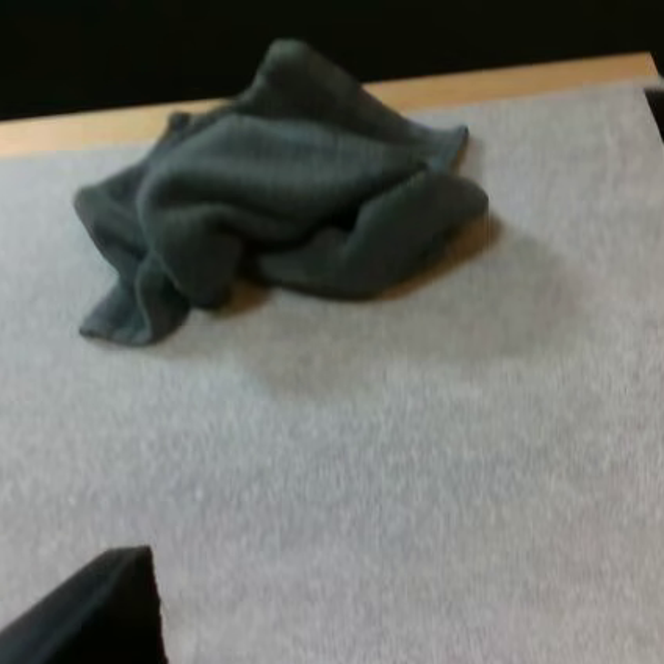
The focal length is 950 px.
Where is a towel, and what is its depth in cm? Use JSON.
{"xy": [299, 187], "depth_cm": 52.1}
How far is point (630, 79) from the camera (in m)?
0.688
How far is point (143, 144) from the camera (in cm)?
71.8
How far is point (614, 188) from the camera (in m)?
0.594
